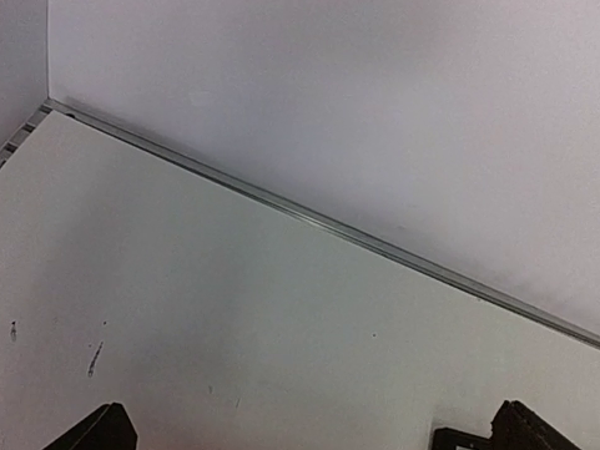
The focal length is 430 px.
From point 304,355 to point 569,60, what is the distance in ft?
0.981

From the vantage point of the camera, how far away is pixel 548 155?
0.312 meters

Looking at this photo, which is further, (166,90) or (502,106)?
(166,90)

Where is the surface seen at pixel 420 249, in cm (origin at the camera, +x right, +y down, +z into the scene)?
(12.7, 2.7, 43.5)

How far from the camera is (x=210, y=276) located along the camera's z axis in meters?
0.327

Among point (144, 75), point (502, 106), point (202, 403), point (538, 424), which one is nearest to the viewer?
point (538, 424)

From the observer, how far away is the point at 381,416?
31.0cm

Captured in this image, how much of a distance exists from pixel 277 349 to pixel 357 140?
181 mm

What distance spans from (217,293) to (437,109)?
22.1 centimetres

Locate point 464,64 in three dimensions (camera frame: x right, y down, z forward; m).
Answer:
(0.118, -0.115, 0.274)

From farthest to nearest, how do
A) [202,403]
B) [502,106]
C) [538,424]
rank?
[502,106], [202,403], [538,424]

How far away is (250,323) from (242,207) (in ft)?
0.354

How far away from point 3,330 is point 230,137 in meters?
0.248

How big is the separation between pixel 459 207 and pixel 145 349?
297 millimetres

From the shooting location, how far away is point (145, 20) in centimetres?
29.5

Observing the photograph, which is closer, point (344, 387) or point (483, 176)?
point (344, 387)

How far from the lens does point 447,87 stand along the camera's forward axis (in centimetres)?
29.2

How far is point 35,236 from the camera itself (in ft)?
0.938

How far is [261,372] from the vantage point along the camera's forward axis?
29.9 cm

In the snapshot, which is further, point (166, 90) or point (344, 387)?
point (166, 90)

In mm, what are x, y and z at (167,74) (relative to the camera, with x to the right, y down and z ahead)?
(-112, -127, 332)

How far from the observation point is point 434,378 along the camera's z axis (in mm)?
348

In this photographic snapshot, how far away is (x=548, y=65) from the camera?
0.256 m
